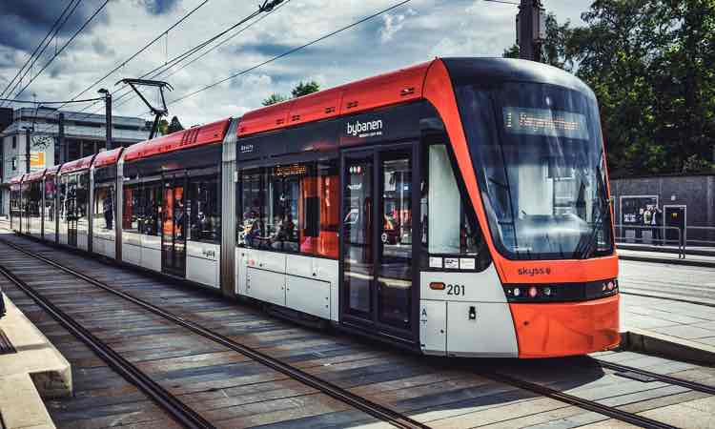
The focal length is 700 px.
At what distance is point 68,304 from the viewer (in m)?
12.2

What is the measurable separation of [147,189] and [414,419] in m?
12.1

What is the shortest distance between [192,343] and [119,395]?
2306mm

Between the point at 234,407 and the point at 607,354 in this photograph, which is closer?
the point at 234,407

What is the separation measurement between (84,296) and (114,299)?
2.65ft

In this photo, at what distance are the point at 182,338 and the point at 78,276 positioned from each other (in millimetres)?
8602

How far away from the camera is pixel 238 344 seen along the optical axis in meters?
8.80

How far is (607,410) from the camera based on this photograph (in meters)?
5.95

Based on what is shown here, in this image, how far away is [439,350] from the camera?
716 cm

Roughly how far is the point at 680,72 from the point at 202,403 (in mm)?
32177

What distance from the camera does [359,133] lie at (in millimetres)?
8477

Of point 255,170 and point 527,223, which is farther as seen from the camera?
point 255,170

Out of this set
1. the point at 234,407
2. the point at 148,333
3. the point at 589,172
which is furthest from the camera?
the point at 148,333

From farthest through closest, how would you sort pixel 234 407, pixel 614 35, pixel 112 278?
pixel 614 35 > pixel 112 278 > pixel 234 407

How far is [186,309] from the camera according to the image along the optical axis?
11.8m

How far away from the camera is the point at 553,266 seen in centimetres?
690

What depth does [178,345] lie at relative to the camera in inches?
346

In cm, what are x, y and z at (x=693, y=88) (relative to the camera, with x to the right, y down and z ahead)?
(1581, -594, 3288)

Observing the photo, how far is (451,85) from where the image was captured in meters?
7.18

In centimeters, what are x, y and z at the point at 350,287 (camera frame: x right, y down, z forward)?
(-9, 89, 854)

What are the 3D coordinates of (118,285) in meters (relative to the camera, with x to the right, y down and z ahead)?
(-5.14, 1.53, 15.05)

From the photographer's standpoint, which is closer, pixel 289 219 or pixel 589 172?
pixel 589 172

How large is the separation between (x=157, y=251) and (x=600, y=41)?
40.0m
